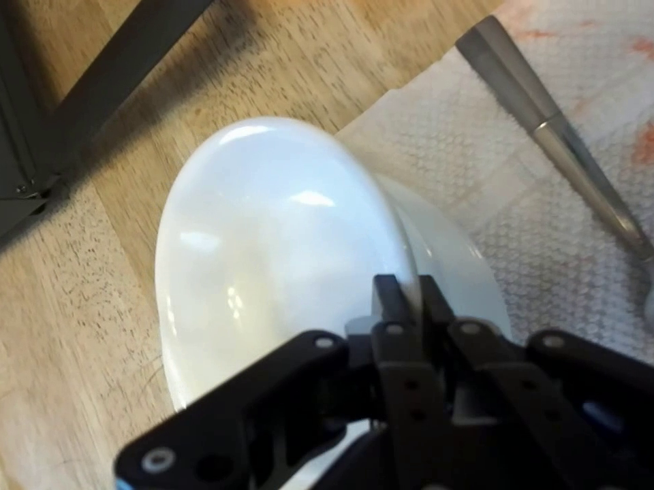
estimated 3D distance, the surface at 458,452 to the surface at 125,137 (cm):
28.7
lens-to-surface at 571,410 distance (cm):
9.1
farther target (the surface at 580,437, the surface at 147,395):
surface at 147,395
